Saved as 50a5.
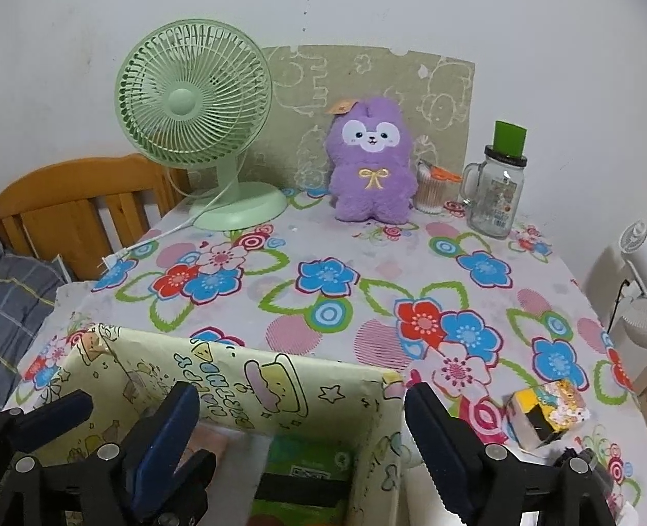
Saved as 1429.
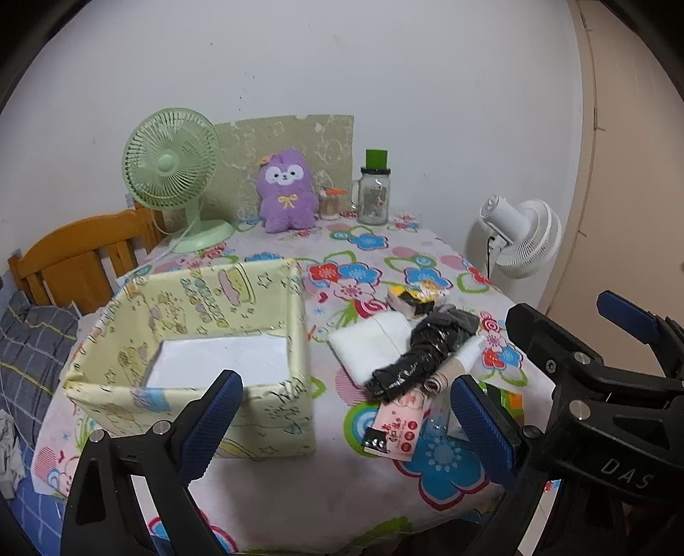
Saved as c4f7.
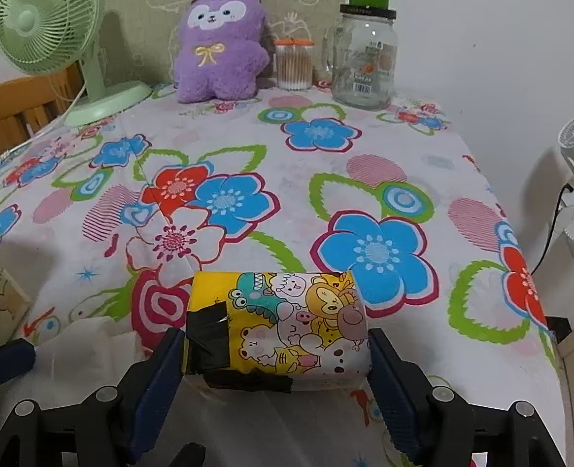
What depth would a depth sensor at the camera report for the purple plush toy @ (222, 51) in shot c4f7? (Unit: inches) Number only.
13.9
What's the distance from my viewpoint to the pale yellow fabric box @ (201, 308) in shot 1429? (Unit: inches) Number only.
9.8
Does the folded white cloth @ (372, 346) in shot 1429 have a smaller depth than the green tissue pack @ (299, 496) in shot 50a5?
nope
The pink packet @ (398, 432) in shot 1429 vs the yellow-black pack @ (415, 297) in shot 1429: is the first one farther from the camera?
nope
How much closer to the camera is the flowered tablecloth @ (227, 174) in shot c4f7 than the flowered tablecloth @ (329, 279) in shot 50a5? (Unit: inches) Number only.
4.8
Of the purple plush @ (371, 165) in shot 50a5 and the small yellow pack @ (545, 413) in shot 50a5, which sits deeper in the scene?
purple plush
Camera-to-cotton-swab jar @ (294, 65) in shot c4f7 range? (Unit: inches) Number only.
15.7
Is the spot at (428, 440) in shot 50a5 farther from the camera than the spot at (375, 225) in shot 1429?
nope
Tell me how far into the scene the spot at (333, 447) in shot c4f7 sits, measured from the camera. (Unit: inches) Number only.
4.0
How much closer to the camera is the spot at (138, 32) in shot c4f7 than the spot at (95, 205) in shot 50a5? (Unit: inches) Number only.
8.4
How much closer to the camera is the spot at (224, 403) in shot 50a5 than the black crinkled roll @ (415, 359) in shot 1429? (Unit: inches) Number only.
1.5
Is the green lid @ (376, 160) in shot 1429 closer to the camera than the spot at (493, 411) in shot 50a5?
nope
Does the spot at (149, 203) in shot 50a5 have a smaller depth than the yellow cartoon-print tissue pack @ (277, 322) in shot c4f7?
nope
